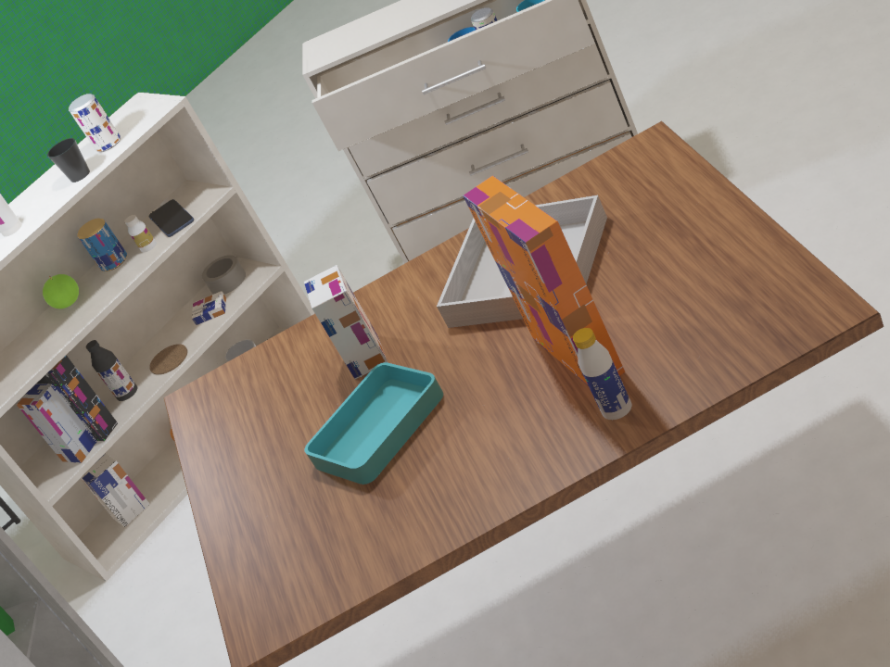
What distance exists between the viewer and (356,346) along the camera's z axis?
93.35 inches

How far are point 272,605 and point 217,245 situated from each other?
1781 millimetres

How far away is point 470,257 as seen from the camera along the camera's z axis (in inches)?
98.45

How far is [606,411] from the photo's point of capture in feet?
6.791

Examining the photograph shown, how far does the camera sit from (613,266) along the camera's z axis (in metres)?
2.354

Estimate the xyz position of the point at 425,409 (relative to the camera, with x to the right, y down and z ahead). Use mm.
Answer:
(-30, 121, 2251)

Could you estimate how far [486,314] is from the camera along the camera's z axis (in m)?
2.362

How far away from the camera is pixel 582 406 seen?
2.126 meters

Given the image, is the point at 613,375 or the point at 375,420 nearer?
the point at 613,375

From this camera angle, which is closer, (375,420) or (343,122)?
(375,420)

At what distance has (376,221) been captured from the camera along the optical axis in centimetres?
414.1

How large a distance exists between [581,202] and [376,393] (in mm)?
486

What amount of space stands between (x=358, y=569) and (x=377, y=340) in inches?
19.38

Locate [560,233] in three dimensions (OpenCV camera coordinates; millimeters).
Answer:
(161, -139, 1985)

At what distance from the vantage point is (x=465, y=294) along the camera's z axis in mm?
2458

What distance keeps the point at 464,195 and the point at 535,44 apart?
1076 millimetres

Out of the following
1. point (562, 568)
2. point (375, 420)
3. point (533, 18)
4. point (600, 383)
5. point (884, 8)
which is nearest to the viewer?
point (600, 383)
